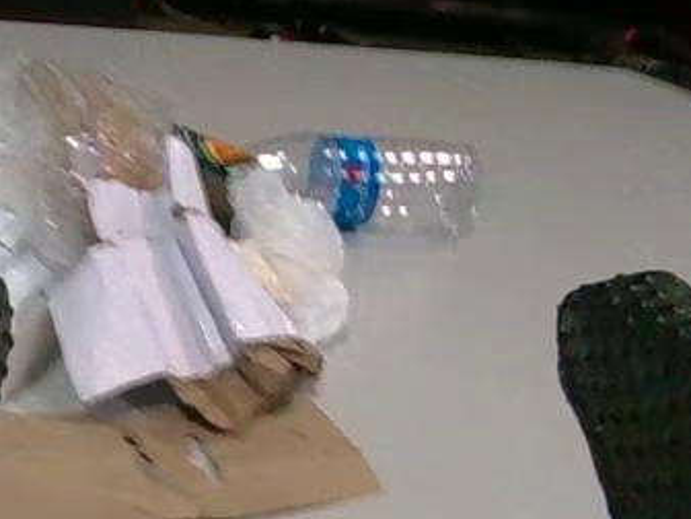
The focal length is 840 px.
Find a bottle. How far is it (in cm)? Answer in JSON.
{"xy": [381, 186], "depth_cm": 42.8}
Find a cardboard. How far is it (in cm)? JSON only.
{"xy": [70, 491], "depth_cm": 23.5}
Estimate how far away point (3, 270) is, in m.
0.295
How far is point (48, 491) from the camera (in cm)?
23.4
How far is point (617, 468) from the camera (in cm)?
9.0
